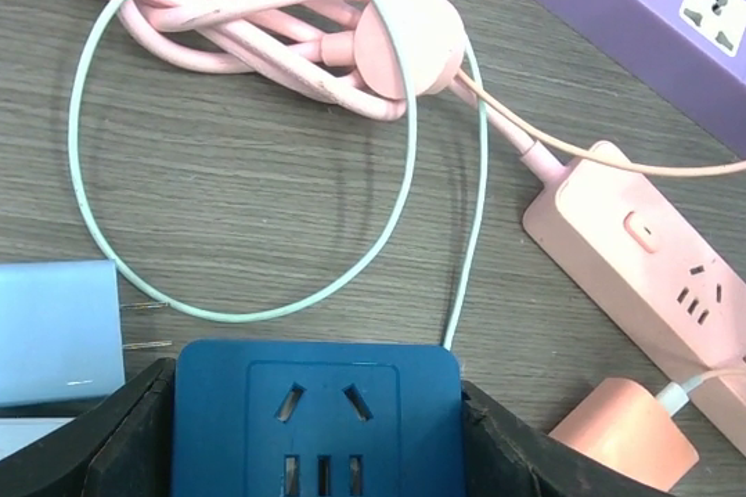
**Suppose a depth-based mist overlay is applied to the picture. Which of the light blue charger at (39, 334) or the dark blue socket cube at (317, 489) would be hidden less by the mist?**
the dark blue socket cube

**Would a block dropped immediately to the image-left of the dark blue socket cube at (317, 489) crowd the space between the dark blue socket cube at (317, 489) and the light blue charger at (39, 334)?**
yes

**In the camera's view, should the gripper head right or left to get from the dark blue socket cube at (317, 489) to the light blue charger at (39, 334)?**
left

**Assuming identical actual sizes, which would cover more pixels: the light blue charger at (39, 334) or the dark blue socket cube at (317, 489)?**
the dark blue socket cube

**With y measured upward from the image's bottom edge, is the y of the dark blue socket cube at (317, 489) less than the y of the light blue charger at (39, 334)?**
yes

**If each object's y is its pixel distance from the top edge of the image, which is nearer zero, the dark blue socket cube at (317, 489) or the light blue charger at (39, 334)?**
the light blue charger

